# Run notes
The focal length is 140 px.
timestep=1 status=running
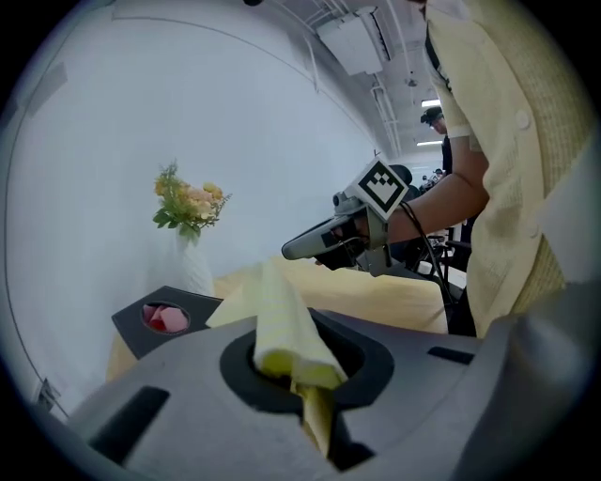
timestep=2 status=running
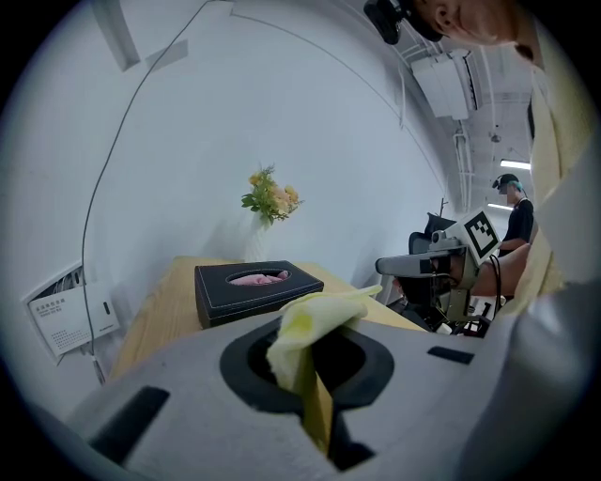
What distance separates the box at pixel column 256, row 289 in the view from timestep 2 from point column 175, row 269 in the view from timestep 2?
About 13.1 inches, straight-line.
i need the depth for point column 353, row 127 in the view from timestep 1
66.7 inches, roughly.
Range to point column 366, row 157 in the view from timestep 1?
83.4 inches, roughly.
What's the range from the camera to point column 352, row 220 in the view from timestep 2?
Somewhere near 35.2 inches.
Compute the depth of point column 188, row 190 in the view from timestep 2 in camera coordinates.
It's about 17.7 inches away.
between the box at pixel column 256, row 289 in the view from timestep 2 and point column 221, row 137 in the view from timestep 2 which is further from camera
Point column 221, row 137 in the view from timestep 2 is more distant.
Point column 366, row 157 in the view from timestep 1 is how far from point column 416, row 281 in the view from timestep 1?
I'd say 100.1 inches.
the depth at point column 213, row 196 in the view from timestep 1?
Roughly 12.6 inches.
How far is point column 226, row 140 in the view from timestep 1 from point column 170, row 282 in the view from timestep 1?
Looks like 24.0 inches.
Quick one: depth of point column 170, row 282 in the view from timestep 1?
Around 14.9 inches.
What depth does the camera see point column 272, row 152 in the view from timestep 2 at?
Maybe 22.4 inches.
